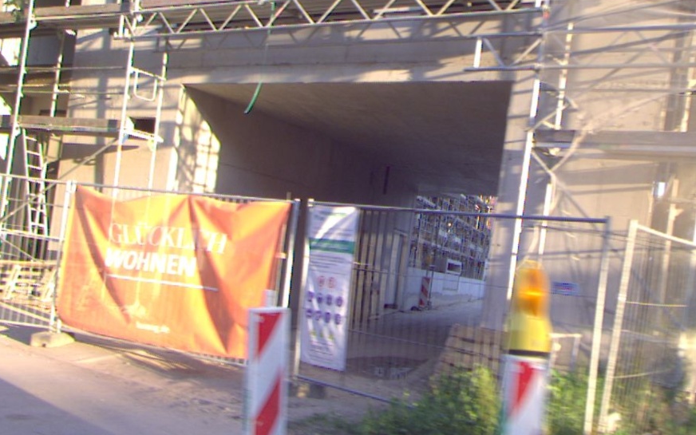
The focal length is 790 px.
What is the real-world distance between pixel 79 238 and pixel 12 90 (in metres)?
10.1

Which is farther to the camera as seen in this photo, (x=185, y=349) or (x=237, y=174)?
(x=237, y=174)

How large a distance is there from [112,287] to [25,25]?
9162 mm

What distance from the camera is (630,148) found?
8.60m

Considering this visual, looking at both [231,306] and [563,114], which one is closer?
[231,306]

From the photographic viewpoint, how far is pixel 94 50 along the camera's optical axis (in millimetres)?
16607

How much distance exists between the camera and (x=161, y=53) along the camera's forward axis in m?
14.8

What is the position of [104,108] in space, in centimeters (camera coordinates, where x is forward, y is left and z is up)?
(1622, 477, 204)

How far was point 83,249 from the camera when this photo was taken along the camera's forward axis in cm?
997

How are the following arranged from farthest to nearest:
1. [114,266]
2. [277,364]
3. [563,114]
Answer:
1. [563,114]
2. [114,266]
3. [277,364]

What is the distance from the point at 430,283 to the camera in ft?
92.5

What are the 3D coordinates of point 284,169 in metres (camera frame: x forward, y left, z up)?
(17.20, 1.33, 0.98)

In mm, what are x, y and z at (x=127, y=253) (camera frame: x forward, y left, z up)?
(9605, 2593, -426)

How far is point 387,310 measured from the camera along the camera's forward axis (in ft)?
80.8

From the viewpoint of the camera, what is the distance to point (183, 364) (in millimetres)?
9829

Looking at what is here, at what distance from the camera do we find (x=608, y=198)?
31.9 feet

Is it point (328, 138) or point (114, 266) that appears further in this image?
point (328, 138)

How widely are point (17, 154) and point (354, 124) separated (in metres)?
8.51

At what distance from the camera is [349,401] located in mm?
8235

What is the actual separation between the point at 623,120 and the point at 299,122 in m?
9.04

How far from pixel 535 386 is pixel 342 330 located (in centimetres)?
488

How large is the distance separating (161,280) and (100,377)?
1.29 metres

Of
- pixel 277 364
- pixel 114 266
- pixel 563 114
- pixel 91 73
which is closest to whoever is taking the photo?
pixel 277 364
